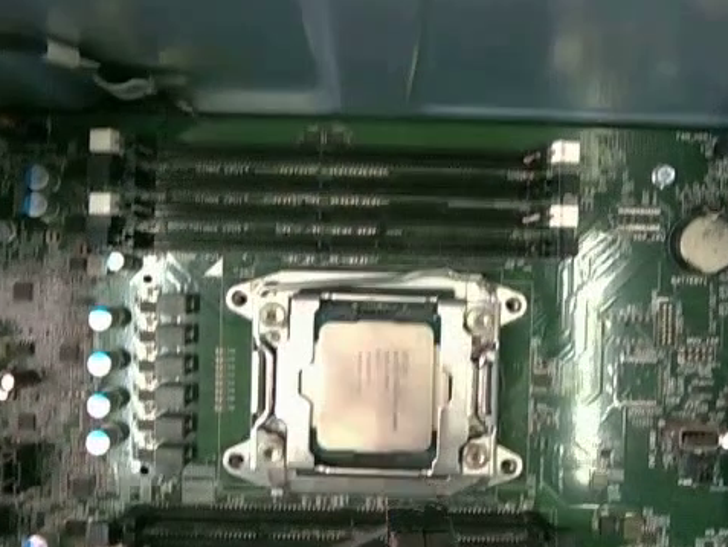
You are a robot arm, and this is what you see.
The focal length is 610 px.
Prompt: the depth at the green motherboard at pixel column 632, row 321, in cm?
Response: 20.7 cm

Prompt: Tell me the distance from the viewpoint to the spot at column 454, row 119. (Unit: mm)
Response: 208 mm

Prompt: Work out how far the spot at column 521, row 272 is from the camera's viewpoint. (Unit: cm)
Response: 20.8 cm

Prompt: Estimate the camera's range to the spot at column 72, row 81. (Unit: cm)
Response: 18.7 cm

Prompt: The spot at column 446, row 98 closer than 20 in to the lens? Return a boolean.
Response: true

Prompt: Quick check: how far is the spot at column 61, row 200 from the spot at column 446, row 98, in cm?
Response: 13.4 cm

